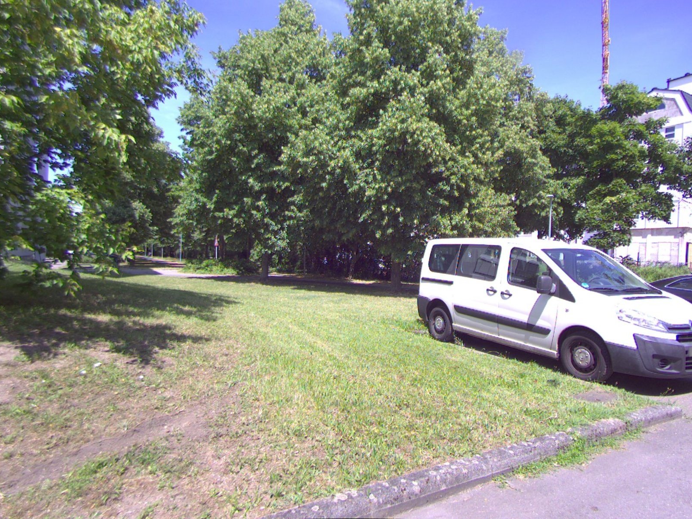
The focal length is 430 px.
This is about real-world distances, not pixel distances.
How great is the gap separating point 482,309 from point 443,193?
954 centimetres

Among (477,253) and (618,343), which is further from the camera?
(477,253)

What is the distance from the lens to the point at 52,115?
3.74 metres

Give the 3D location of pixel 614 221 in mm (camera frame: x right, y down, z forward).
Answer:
(12138, -1654, 18962)

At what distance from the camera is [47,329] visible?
4389 mm

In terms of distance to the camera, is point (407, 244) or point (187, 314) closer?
point (187, 314)

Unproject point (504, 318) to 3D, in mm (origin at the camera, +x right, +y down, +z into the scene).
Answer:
(2473, 890, 6594)

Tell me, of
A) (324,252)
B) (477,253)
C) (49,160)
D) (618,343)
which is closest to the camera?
(618,343)

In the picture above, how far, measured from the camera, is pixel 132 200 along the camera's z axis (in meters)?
33.7

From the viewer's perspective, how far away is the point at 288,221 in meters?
18.9

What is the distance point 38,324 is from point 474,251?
7825 millimetres

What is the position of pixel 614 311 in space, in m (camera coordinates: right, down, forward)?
(3.45, 0.64, 5.39)

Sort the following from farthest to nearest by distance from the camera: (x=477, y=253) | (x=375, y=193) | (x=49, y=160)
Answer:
(x=375, y=193)
(x=477, y=253)
(x=49, y=160)

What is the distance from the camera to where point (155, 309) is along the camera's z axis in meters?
6.27

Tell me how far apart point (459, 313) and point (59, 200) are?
616 centimetres

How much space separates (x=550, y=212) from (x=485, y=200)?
981 centimetres

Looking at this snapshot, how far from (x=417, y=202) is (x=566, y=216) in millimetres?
11655

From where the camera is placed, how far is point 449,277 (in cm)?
786

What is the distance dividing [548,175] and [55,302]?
2312 cm

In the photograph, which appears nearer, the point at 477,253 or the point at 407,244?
the point at 477,253

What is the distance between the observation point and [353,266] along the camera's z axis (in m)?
30.2

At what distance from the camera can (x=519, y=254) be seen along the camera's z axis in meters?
8.52

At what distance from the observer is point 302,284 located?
1929 centimetres
